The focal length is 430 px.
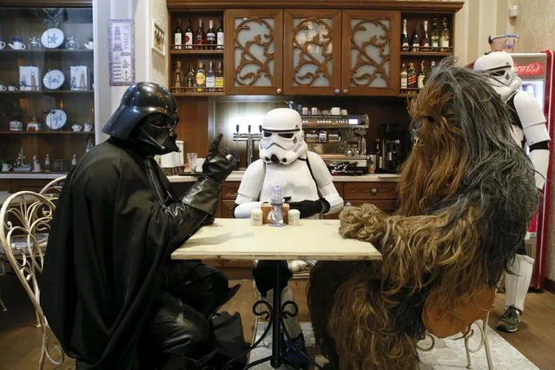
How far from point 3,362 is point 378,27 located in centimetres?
367

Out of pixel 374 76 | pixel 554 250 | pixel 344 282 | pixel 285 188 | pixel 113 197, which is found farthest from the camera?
pixel 374 76

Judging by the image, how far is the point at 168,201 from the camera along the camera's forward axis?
5.46 feet

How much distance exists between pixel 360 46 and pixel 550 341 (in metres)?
2.68

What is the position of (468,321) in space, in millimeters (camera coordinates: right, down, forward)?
(669, 479, 1489)

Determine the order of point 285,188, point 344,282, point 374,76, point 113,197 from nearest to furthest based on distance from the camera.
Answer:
point 113,197 → point 344,282 → point 285,188 → point 374,76

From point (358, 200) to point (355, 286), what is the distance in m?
2.29

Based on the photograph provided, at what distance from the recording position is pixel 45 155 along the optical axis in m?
4.10

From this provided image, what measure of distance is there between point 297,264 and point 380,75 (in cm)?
224

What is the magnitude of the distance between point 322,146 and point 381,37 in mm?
1104

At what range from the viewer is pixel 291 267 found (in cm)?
232

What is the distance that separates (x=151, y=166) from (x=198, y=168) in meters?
1.99

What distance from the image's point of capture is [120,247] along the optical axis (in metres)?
1.27

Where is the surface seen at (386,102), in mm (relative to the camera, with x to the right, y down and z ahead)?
(1106, -829, 4297)

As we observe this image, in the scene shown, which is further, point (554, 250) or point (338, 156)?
point (338, 156)

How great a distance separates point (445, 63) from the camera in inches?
61.4

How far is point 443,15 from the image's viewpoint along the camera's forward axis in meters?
4.02

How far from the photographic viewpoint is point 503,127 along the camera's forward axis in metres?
1.42

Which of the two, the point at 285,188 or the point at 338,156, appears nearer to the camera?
the point at 285,188

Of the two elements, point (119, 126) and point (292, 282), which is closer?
point (119, 126)

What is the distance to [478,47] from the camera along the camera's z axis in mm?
4145

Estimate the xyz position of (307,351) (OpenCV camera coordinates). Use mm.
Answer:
(164, 899, 2299)

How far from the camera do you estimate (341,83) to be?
152 inches
